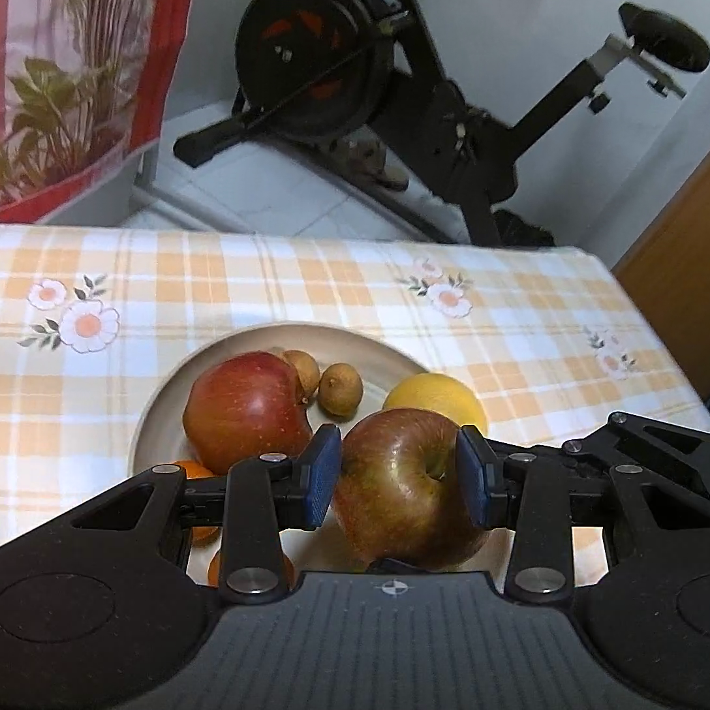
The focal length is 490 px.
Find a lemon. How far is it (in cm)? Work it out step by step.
Position in the image: (436, 393)
Opposite edges: (396, 386), (482, 409)
Size in pixels = √((482 − 396)² + (409 − 386)²) = 89 px
Actual size ≈ 4.8 cm
Distance = focal length × actual size / size in pixels = 490 × 4.8 / 89 = 26.4 cm
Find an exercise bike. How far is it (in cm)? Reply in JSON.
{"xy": [316, 40], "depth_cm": 104.9}
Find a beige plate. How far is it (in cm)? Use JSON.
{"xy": [161, 440], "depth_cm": 21.3}
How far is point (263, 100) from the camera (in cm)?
121.7
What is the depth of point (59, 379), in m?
0.221
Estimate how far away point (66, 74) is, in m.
0.499
